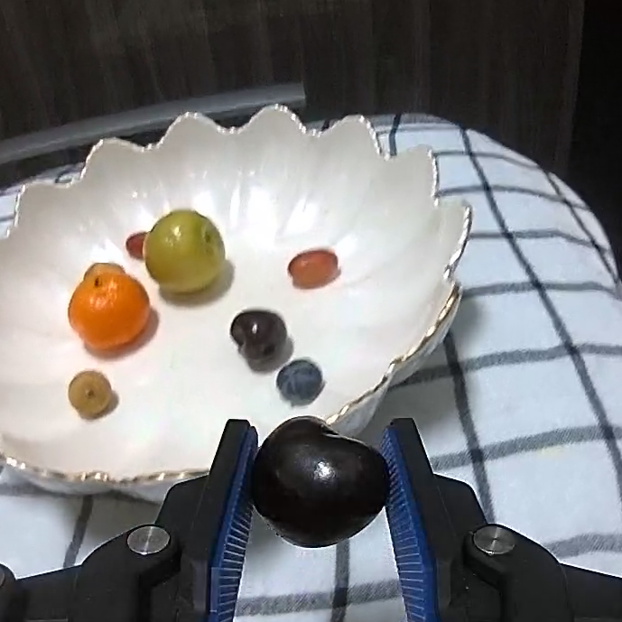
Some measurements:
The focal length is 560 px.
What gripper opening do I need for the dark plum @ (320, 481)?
about 2.7 cm

